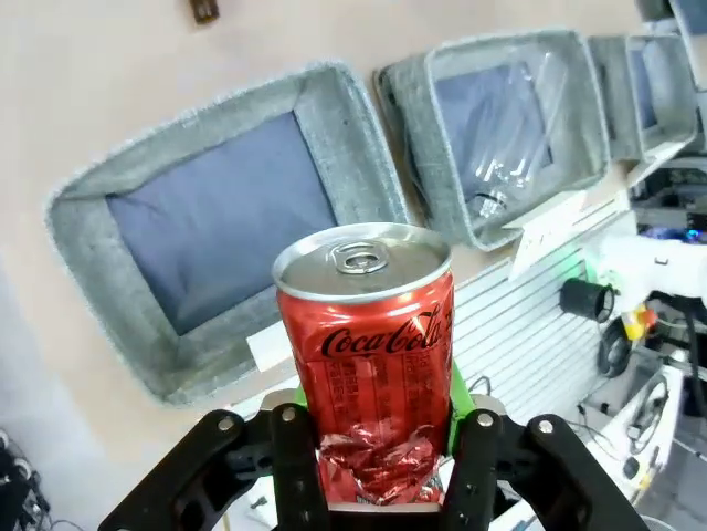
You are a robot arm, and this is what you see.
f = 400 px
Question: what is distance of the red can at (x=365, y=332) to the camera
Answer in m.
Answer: 0.098

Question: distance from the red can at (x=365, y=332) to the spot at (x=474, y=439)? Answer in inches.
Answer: 1.7

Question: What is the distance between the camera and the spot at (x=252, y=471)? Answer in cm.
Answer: 10.6

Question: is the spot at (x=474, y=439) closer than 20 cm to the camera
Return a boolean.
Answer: true

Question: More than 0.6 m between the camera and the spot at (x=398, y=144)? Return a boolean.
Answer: false

